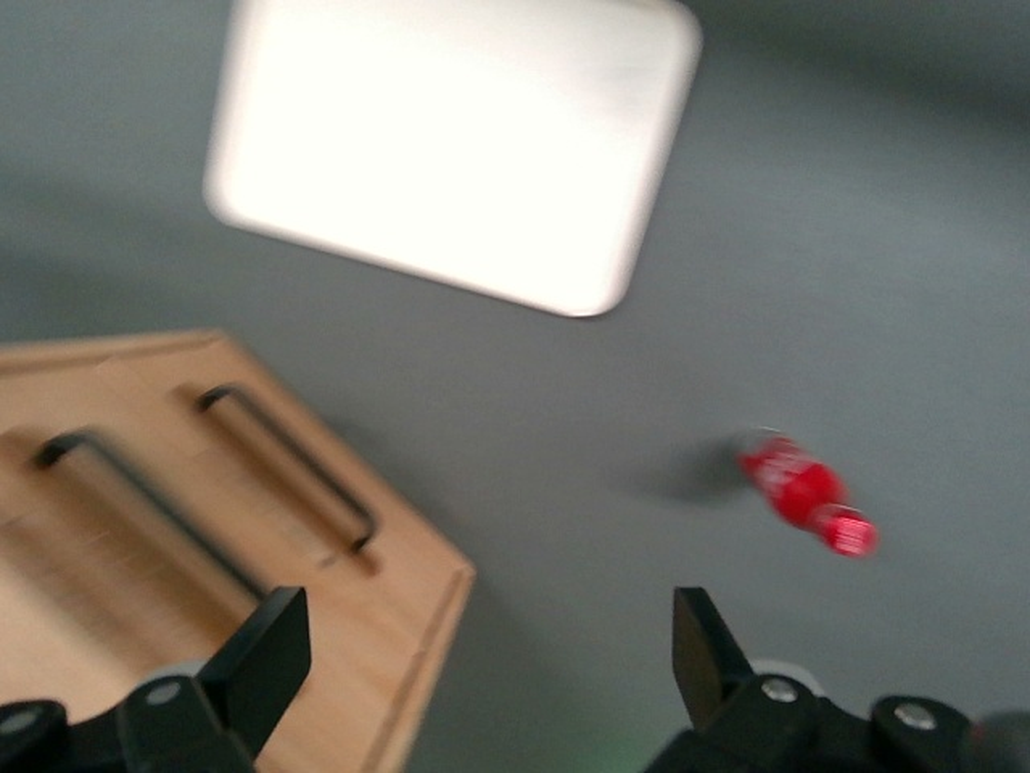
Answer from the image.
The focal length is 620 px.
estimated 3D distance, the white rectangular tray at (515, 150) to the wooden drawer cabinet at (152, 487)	385 millimetres.
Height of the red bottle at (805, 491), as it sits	176 millimetres.
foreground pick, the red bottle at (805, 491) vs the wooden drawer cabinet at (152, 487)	The wooden drawer cabinet.
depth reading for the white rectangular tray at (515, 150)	542 millimetres.
